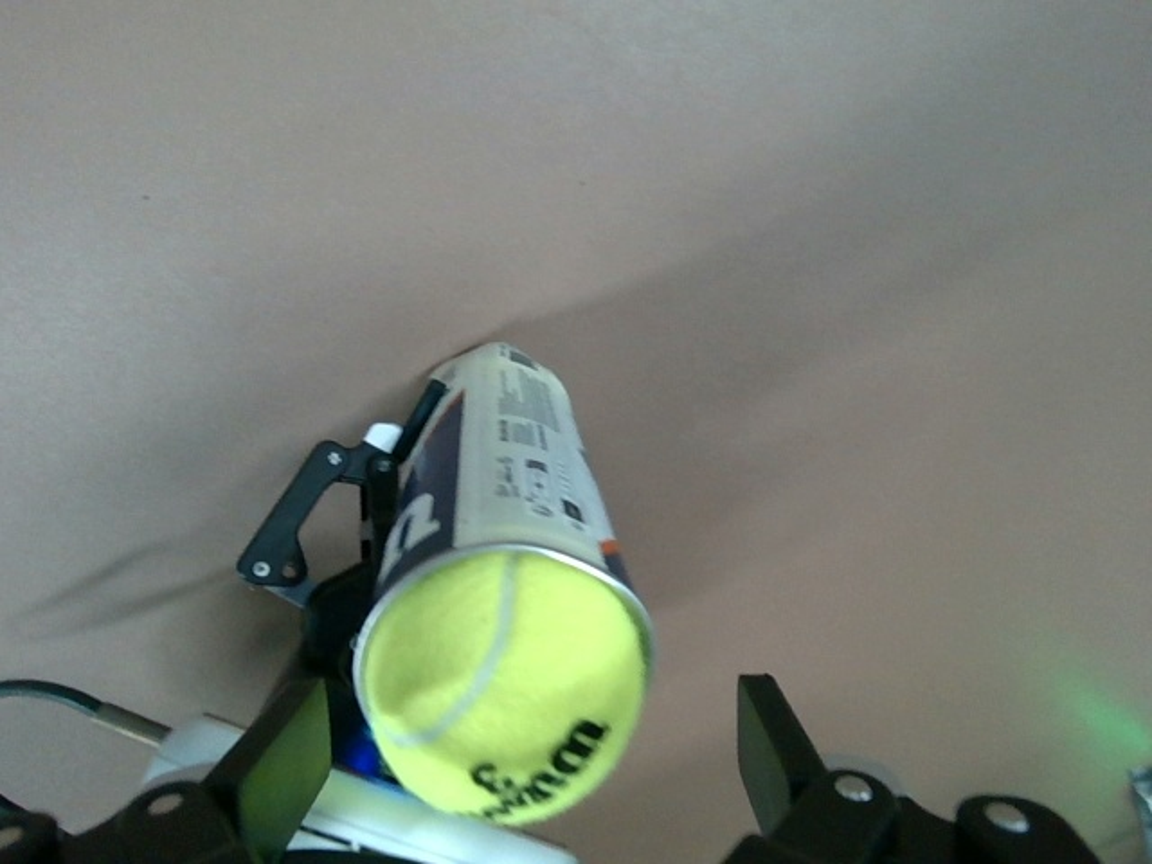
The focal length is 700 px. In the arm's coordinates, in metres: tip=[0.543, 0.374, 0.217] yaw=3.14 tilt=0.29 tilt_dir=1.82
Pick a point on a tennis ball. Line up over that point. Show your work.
Tennis ball: at (504, 681)
Where the gripper would land: (534, 688)
Error right in the picture ≈ -0.007 m
Error up in the picture ≈ 0.011 m
Picture right, in the arm's axes = (cos(yaw), sin(yaw)) = (cos(3.14), sin(3.14)) = (-1.000, 0.002)
Picture up, in the arm's axes = (-sin(yaw), cos(yaw)) = (-0.002, -1.000)
Move = error right * picture right + error up * picture up = -0.007 * (-1.000, 0.002) + 0.011 * (-0.002, -1.000) = (0.007, -0.011) m
Goal = tip + move = (0.543, 0.374) + (0.007, -0.011) = (0.550, 0.363) m
Length of the move = sqrt(0.007^2 + (-0.011)^2) = 0.013 m
Lined up before the move (within 0.02 m)? 0.013 < 0.02, so yes
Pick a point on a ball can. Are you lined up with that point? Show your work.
Ball can: at (512, 476)
Where the gripper would land: (534, 688)
Error right in the picture ≈ -0.004 m
Error up in the picture ≈ 0.033 m
Picture right, in the arm's axes = (cos(yaw), sin(yaw)) = (cos(3.14), sin(3.14)) = (-1.000, 0.002)
Picture up, in the arm's axes = (-sin(yaw), cos(yaw)) = (-0.002, -1.000)
Move = error right * picture right + error up * picture up = -0.004 * (-1.000, 0.002) + 0.033 * (-0.002, -1.000) = (0.004, -0.033) m
Goal = tip + move = (0.543, 0.374) + (0.004, -0.033) = (0.547, 0.341) m
Length of the move = sqrt(0.004^2 + (-0.033)^2) = 0.033 m
Lined up (within 0.02 m)? 0.033 >= 0.02, so no
